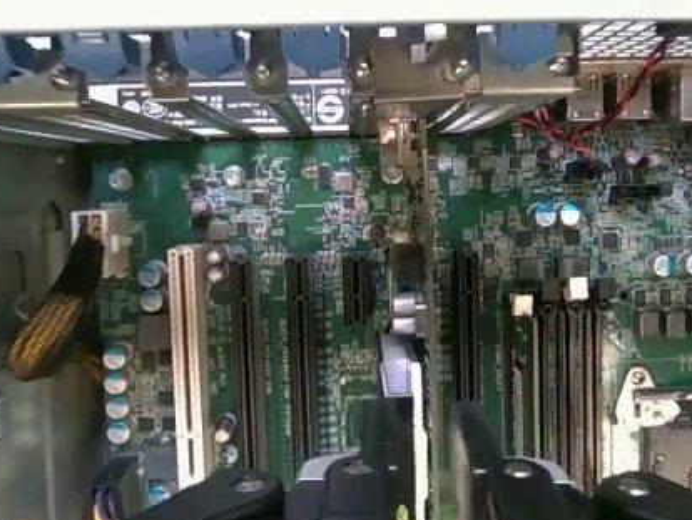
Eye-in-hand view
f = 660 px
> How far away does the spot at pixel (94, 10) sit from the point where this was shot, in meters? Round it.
0.09
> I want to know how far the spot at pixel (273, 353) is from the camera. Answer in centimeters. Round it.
25
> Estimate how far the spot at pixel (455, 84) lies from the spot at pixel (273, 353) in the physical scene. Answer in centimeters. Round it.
14
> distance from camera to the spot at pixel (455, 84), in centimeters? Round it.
14
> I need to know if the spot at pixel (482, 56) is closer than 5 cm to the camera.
No
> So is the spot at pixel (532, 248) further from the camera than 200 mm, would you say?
Yes
